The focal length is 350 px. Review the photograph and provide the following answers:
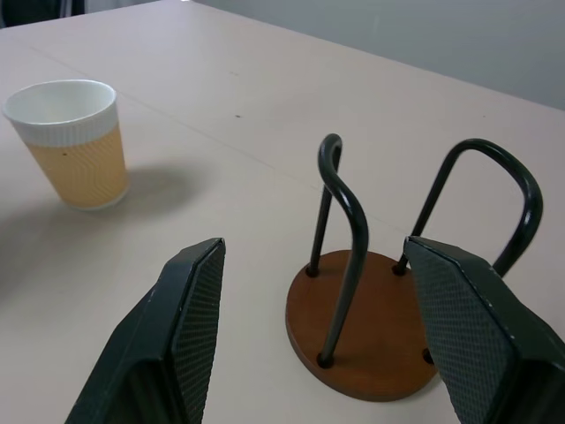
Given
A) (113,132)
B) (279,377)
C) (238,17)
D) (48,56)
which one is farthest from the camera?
(238,17)

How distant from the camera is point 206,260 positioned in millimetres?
81

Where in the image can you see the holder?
(362, 327)

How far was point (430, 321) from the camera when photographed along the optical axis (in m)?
0.088

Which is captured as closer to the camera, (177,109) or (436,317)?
(436,317)

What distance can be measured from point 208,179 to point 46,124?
0.452 feet

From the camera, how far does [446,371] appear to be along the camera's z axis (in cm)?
7.9

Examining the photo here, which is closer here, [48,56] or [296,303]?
[296,303]

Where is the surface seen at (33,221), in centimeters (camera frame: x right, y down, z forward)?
(-19.9, 0.8, 28.1)

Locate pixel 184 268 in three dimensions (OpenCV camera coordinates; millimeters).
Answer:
(-20, 12, 76)

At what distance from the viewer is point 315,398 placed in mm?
191

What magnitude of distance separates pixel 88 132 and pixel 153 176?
0.293 feet

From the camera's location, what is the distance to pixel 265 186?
0.329 metres

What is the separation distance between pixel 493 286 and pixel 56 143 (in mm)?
272

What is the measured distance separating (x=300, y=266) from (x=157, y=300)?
19.5 cm

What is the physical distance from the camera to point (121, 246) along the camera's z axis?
269mm

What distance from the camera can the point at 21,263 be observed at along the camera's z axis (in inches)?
9.81

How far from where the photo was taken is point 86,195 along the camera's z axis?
28.1 cm
